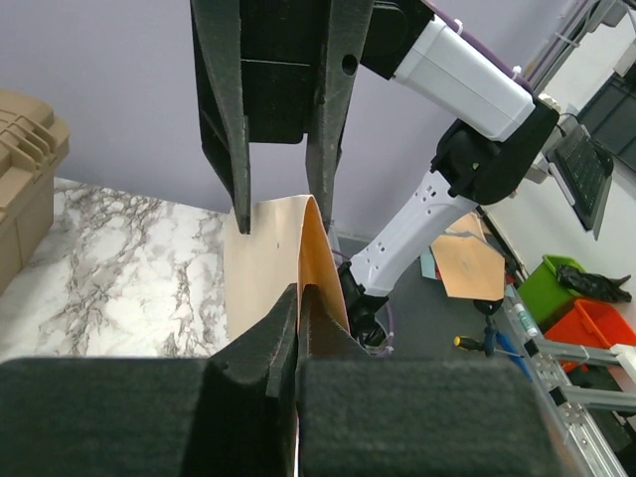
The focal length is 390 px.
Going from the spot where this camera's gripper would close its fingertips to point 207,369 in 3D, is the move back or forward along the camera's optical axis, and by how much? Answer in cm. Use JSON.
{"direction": "back", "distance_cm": 11.3}

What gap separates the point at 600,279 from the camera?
210.1 centimetres

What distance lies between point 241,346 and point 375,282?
1.566 feet

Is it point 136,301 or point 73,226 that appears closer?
point 136,301

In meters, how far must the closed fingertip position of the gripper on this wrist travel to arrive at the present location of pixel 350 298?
0.432

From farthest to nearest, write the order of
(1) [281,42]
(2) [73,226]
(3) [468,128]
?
(2) [73,226], (3) [468,128], (1) [281,42]

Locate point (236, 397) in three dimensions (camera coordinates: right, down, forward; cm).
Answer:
(-1.0, 1.8, 4.4)

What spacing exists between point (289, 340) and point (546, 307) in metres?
2.389

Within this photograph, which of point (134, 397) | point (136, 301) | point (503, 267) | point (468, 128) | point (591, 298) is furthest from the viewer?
point (591, 298)

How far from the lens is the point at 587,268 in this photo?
7.483 feet

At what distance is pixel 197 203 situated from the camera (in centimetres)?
82.1

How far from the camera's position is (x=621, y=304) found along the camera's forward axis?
2052 mm

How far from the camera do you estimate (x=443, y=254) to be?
37.01 inches

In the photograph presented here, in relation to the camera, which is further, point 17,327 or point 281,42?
point 17,327

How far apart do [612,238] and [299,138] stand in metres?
2.560

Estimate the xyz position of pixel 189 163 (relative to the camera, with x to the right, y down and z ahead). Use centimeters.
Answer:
(-25.6, -15.5, 75.4)

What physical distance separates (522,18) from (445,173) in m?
0.380

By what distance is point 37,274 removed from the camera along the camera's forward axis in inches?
21.89

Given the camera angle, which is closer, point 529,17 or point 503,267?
point 529,17

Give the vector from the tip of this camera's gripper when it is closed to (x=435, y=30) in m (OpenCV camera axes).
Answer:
(0.096, -0.185, 0.152)

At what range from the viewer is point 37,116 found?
1.542 feet

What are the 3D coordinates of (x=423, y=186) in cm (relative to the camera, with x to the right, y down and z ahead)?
(13.2, -7.3, 50.1)

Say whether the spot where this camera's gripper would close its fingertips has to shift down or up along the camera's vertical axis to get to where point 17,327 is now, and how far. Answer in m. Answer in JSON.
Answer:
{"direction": "down", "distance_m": 0.089}

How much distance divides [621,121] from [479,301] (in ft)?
6.112

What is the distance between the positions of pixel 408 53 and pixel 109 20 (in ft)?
1.644

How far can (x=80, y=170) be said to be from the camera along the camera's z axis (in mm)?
732

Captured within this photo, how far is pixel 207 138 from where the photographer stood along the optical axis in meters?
0.220
